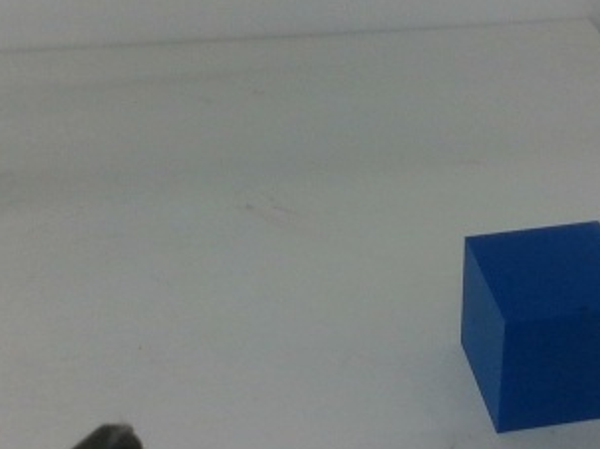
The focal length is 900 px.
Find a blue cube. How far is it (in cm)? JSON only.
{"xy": [555, 320], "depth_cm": 28.7}
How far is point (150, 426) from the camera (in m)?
0.321
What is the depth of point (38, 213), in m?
0.437
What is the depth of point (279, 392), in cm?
33.4
